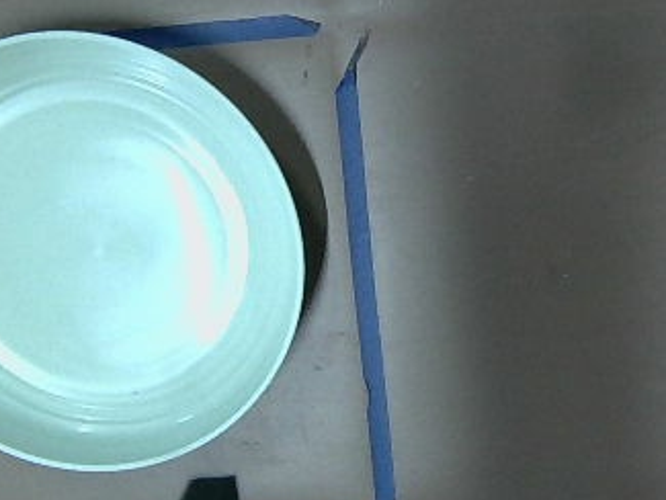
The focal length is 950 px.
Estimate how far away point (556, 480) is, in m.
0.454
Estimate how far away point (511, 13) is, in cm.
41.4
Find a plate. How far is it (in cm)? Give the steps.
Position in the image: (82, 244)
Endpoints: (79, 33), (79, 468)
Size in pixels = 468 - 33 = 435 px
Real size: about 19.8 cm
Depth = focal length * real size / size in pixels = 950 * 19.8 / 435 = 43.2 cm
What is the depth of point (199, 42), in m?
0.419
